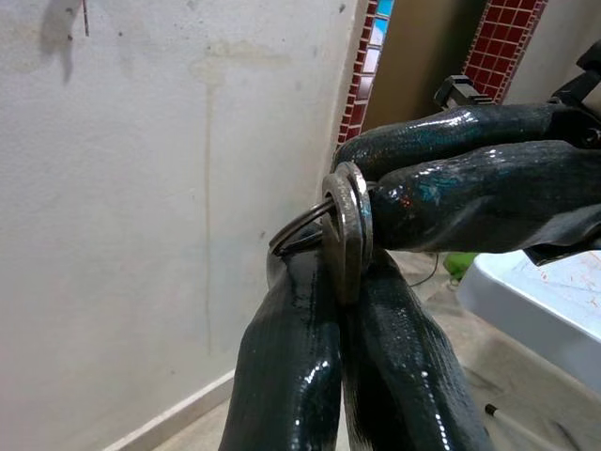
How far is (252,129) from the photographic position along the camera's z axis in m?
0.644

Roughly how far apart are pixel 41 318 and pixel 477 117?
0.615 meters

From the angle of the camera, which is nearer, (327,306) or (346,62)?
(327,306)

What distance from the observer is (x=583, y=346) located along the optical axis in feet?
1.023

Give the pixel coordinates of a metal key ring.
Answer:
[305, 216]

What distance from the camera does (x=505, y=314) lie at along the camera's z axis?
1.150ft

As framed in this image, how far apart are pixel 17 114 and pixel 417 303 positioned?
1.571 ft

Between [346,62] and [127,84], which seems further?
[346,62]

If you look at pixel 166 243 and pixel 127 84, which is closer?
pixel 127 84

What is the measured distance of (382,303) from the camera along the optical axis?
68mm

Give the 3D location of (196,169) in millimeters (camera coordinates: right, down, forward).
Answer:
(-169, -95, 598)

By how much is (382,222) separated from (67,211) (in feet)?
1.702

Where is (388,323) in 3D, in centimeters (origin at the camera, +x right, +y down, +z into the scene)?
(1.4, 1.6, 6.4)

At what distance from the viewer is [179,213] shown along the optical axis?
61.6 cm

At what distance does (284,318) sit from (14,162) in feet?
1.582

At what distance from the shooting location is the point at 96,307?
58.4 cm

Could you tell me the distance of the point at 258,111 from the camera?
63.7 centimetres

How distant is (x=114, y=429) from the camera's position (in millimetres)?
757
